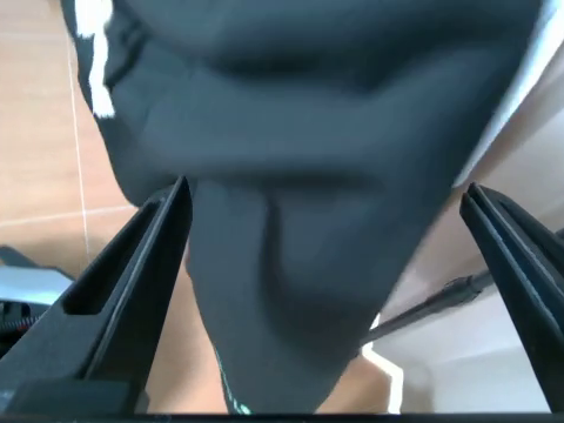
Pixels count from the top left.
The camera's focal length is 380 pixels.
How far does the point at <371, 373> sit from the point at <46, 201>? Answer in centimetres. 120.5 cm
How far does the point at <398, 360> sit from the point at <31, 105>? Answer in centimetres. 155.7 cm
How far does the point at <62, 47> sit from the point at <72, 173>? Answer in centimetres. 61.1 cm
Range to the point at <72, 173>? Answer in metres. 1.319 m
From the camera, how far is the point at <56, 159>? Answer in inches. 52.1 in
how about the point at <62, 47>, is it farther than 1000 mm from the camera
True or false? true
